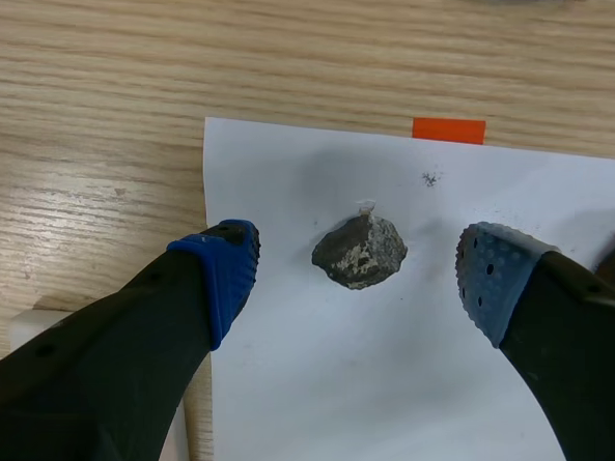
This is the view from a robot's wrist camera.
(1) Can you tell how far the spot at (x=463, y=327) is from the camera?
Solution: about 14.3 cm
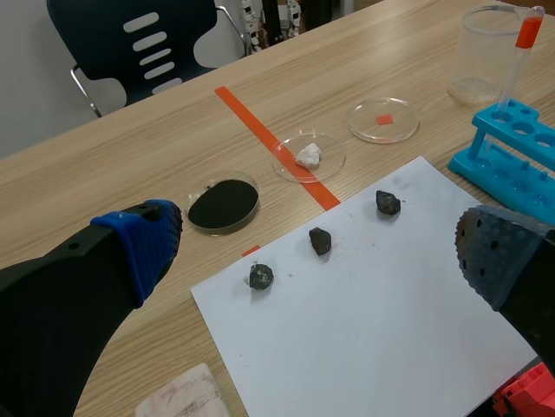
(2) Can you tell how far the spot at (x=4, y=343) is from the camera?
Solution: about 5.7 cm
